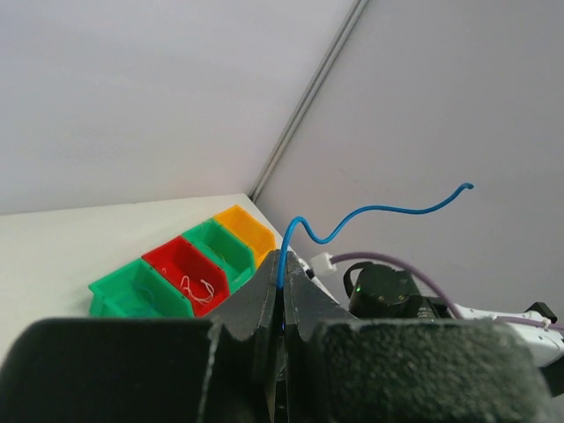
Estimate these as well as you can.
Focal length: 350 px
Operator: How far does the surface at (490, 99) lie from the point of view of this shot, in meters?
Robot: Depth: 0.756 m.
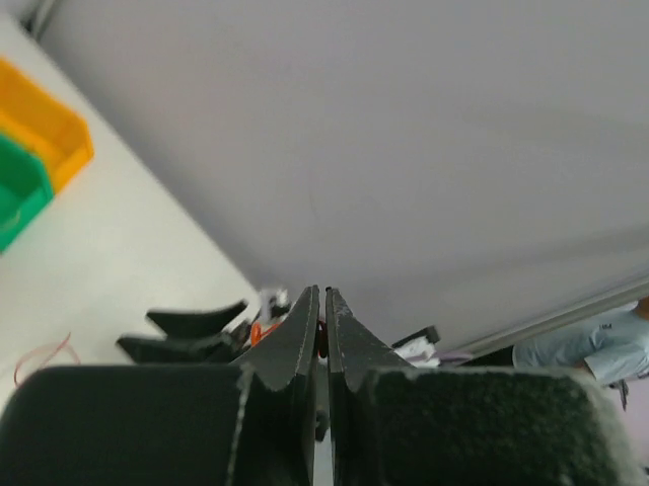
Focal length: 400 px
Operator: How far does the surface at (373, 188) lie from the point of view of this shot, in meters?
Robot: Depth: 0.736 m.
